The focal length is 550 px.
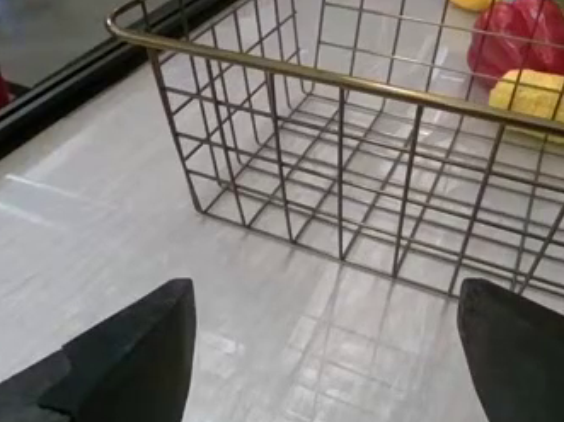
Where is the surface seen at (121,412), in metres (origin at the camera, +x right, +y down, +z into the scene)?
(-0.020, 0.025, 0.068)

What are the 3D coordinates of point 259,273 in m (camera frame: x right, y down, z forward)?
(-0.012, 0.033, 0.297)

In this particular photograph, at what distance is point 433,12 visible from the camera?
1.874ft

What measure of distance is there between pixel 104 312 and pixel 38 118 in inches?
7.32

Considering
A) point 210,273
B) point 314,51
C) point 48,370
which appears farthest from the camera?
point 314,51

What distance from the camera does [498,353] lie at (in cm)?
9.1

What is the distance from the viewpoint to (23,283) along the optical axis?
11.30 inches

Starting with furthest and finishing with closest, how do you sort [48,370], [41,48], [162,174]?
1. [41,48]
2. [162,174]
3. [48,370]

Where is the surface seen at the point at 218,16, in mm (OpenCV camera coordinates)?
(-64, -198, 558)

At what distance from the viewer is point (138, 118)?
0.41 m

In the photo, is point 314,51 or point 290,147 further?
point 314,51

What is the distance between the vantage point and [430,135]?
1.315ft

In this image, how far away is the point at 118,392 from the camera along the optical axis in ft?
0.22

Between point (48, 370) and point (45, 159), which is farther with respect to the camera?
point (45, 159)

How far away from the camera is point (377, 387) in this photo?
24.7cm

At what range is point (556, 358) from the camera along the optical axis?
0.247ft

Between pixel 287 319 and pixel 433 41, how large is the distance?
1.165 ft

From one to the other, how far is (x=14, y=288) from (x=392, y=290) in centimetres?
19.7

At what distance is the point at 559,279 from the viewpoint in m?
0.30

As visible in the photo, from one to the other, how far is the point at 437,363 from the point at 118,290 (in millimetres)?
162

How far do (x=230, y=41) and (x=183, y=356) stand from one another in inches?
18.12

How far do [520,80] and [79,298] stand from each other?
321 millimetres
